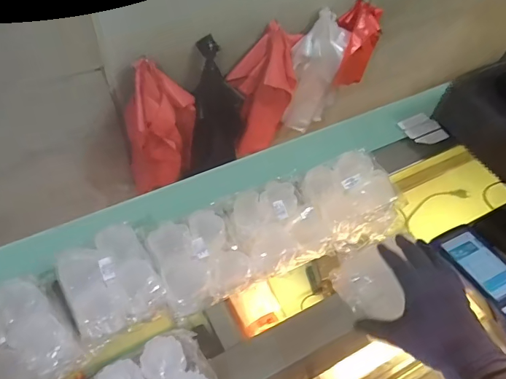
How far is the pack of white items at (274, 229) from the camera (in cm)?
66.6
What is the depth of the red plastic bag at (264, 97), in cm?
128.8
